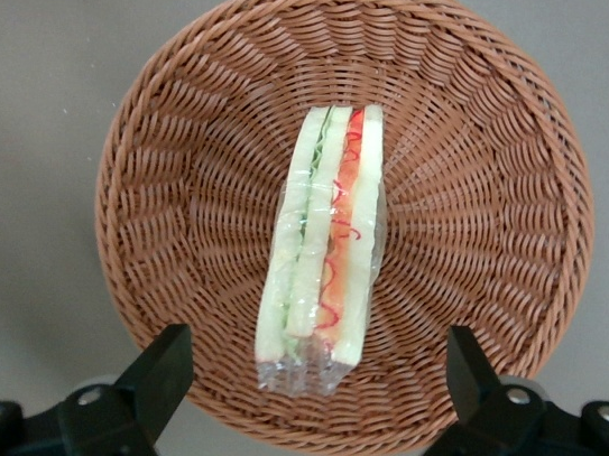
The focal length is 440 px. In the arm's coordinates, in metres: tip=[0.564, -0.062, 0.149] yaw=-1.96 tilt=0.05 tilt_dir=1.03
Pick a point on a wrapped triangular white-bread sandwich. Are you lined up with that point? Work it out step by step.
Wrapped triangular white-bread sandwich: at (324, 244)
Going straight down, the gripper lands at: (331, 297)
Error right in the image ≈ -0.005 m
Error up in the image ≈ 0.020 m
Image right, in the arm's axes = (cos(yaw), sin(yaw)) = (cos(-1.96), sin(-1.96)) = (-0.379, -0.925)
Image up, in the arm's axes = (-sin(yaw), cos(yaw)) = (0.925, -0.379)
Move = error right × image right + error up × image up = -0.005 × (-0.379, -0.925) + 0.020 × (0.925, -0.379) = (0.020, -0.003) m
New position = tip + move = (0.564, -0.062) + (0.020, -0.003) = (0.584, -0.065) m
Distance to move = √(0.020² + (-0.003)²) = 0.02022 m
Lined up (within 0.02 m)? 0.02022 ≥ 0.02, so no
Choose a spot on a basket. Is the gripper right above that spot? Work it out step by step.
Basket: at (218, 75)
Going straight down, the gripper lands at: (331, 297)
Error right in the image ≈ -0.076 m
Error up in the image ≈ 0.107 m
Image right, in the arm's axes = (cos(yaw), sin(yaw)) = (cos(-1.96), sin(-1.96)) = (-0.379, -0.925)
Image up, in the arm's axes = (-sin(yaw), cos(yaw)) = (0.925, -0.379)
Move = error right × image right + error up × image up = -0.076 × (-0.379, -0.925) + 0.107 × (0.925, -0.379) = (0.128, 0.030) m
New position = tip + move = (0.564, -0.062) + (0.128, 0.030) = (0.692, -0.032) m
Distance to move = √(0.128² + 0.030²) = 0.131 m
Lined up (within 0.02 m)? 0.131 ≥ 0.02, so no
